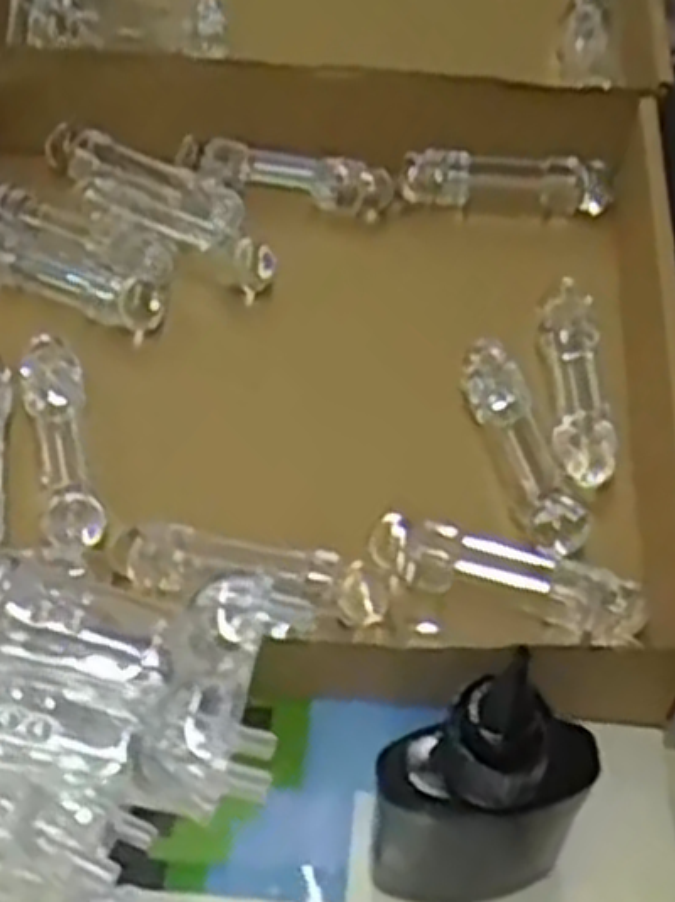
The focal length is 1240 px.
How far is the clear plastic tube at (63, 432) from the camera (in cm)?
46.5
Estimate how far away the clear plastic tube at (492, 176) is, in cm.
55.5
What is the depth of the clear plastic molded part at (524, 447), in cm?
47.1
